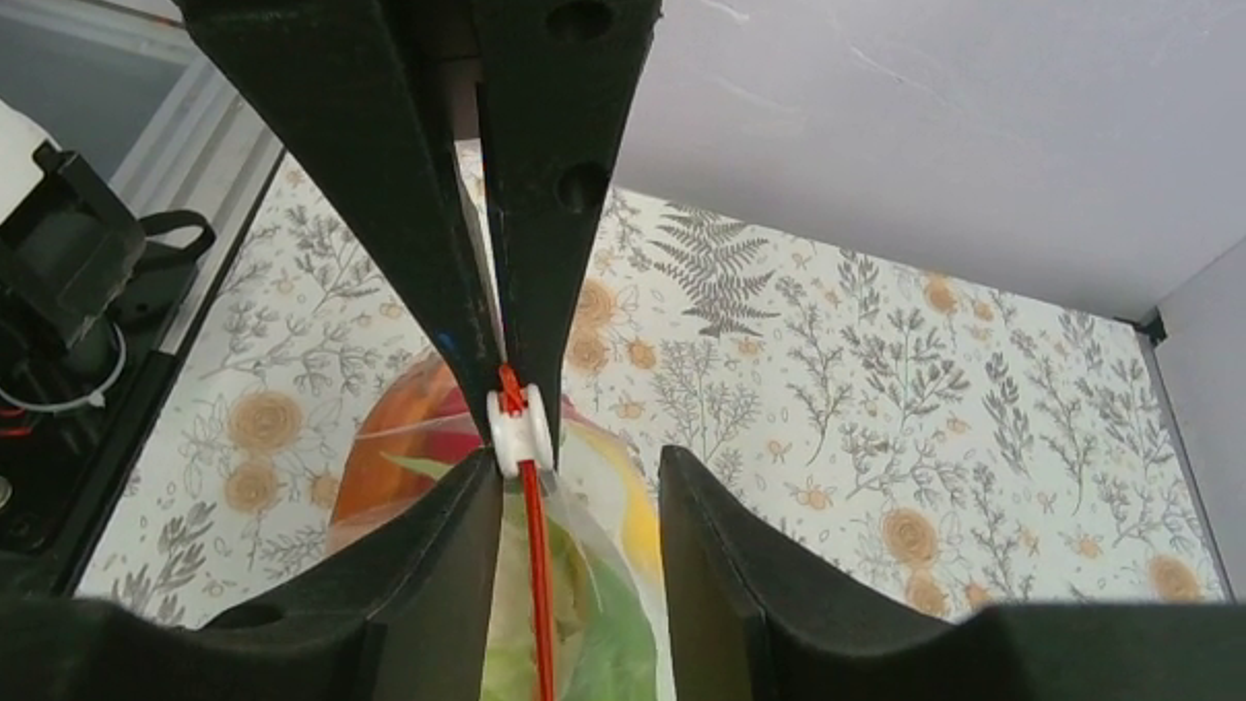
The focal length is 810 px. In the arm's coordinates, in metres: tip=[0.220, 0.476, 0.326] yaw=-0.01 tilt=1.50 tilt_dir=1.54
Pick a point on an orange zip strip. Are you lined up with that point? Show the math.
Orange zip strip: at (514, 403)
Where the gripper would land, going straight down: (551, 520)
Error right in the picture ≈ -0.013 m
Error up in the picture ≈ 0.010 m
Picture right, in the arm's axes = (cos(yaw), sin(yaw)) = (cos(-0.01), sin(-0.01)) = (1.000, -0.010)
Picture up, in the arm's axes = (-sin(yaw), cos(yaw)) = (0.010, 1.000)
Move = error right × picture right + error up × picture up = -0.013 × (1.000, -0.010) + 0.010 × (0.010, 1.000) = (-0.013, 0.010) m
Goal = tip + move = (0.220, 0.476) + (-0.013, 0.010) = (0.207, 0.486) m
Length of the move = √((-0.013)² + 0.010²) = 0.016 m
Lined up (within 0.02 m)? 0.016 < 0.02, so yes
